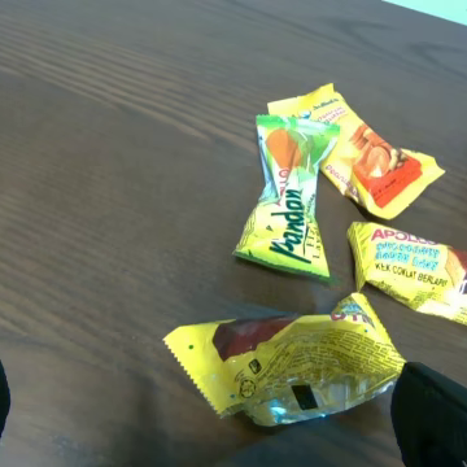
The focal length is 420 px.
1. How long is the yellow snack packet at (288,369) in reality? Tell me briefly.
Approximately 3.5 in.
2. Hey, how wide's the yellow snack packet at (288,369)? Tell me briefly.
Around 1.8 in, I'd say.
